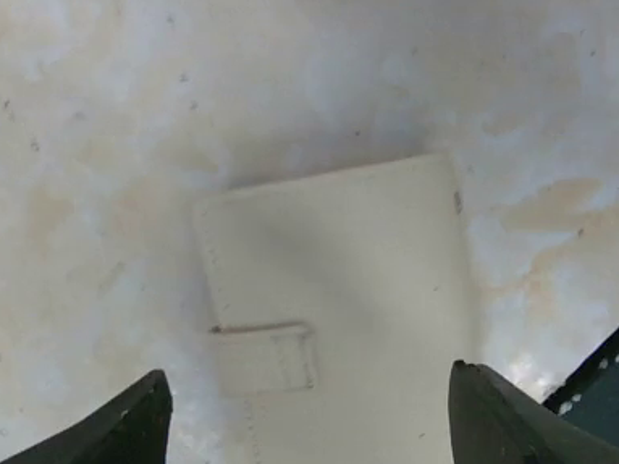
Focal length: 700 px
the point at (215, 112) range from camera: 225 mm.
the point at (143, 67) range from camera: 226 mm.
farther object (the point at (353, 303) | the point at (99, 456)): The point at (353, 303).
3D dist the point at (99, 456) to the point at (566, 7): 184 mm.
